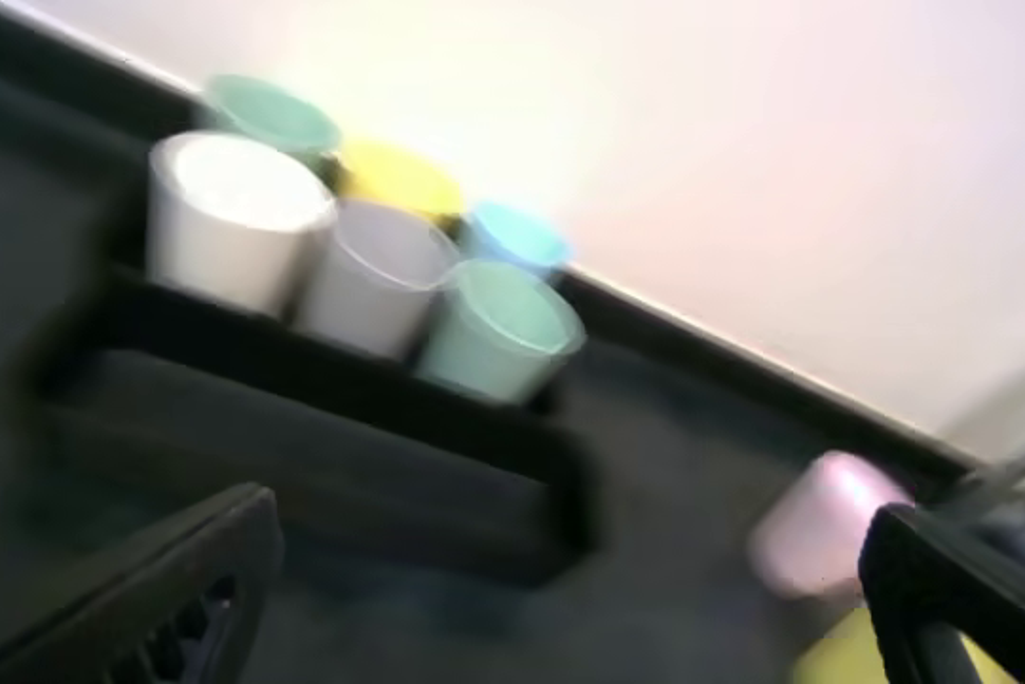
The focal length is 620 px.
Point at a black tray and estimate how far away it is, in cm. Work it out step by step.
Pixel: (190, 399)
Opposite edges: (33, 348), (589, 529)
Size in pixels = √((589 - 33)² + (529 - 348)²) = 585 px
Actual size ≈ 27.8 cm
Depth = focal length × actual size / size in pixels = 620 × 27.8 / 585 = 29.5 cm
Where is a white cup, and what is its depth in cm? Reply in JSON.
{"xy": [228, 249], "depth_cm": 29.0}
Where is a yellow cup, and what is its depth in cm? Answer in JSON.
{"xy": [401, 179], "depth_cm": 46.2}
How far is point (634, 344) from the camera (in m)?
0.595
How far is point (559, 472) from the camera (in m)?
0.388
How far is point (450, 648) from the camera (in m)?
0.286
